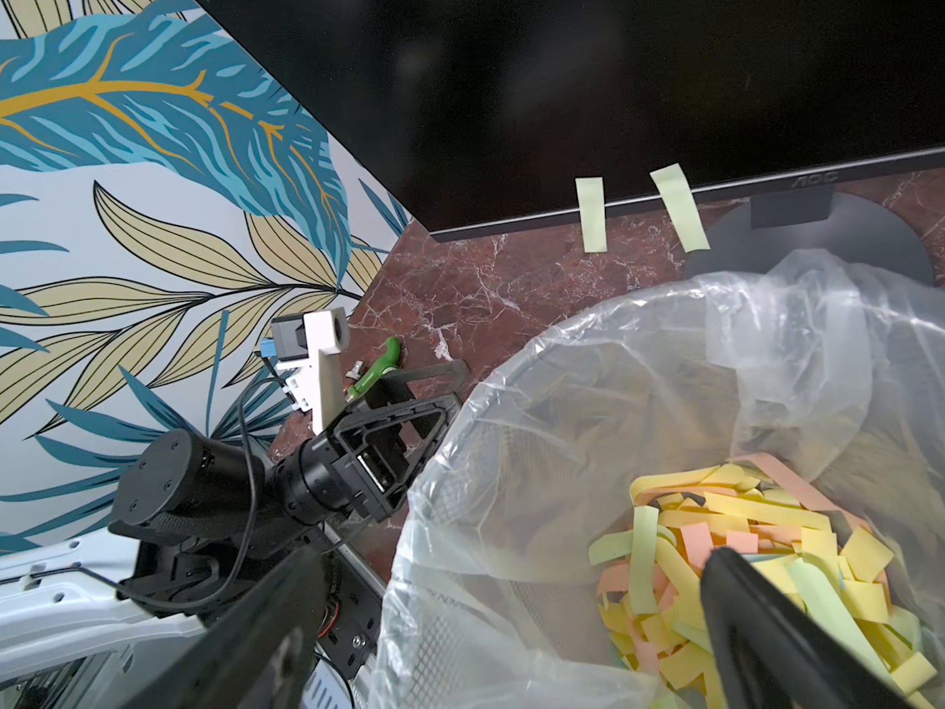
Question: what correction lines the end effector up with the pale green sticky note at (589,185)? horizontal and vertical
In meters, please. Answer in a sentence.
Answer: Slide 0.055 m right and 0.038 m up.

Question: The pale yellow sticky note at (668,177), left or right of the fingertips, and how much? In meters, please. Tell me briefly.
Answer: Should be 0.105 m right.

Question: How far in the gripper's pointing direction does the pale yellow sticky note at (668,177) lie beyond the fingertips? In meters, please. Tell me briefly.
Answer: Still 0.238 m.

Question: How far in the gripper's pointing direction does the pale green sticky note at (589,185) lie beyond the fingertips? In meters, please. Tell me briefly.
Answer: 0.257 m.

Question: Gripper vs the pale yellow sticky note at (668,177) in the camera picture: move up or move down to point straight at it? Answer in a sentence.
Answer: Head up to aim at the pale yellow sticky note at (668,177).

